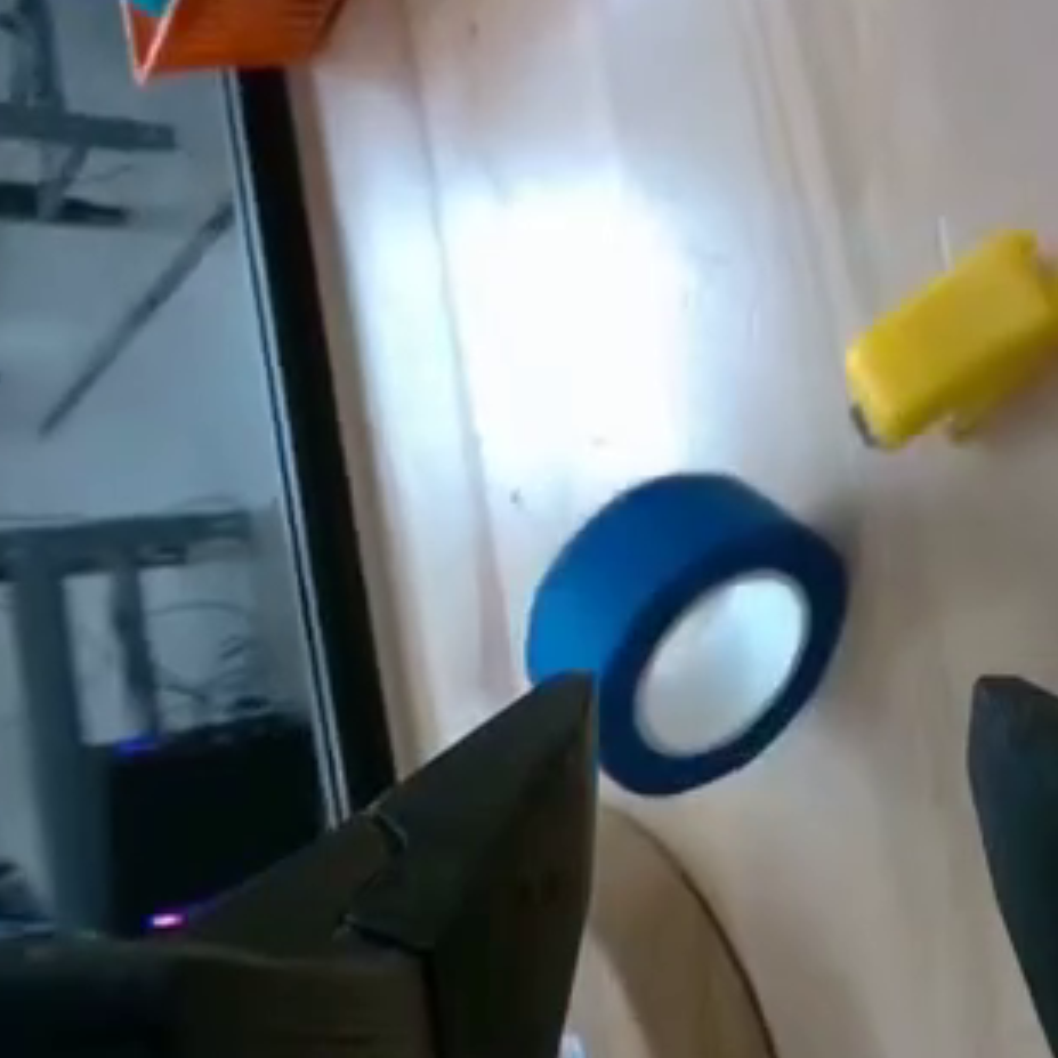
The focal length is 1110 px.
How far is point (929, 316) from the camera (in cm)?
18.4
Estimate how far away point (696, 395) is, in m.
0.263
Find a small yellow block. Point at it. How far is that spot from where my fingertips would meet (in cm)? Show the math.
Where the fingertips would meet: pixel (791, 747), depth: about 11.0 cm
Small yellow block: pixel (963, 340), depth: about 18.1 cm
Forward = object depth - fingertip depth = 18.1 - 11.0 = 7.1 cm
Right of the fingertips: about 3.5 cm
Down from the fingertips: about -5.4 cm
Straight-line distance = sqrt(forward^2 + right^2 + down^2) = sqrt(7.1^2 + 3.5^2 + (-5.4)^2) = 9.6 cm
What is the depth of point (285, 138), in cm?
42.2
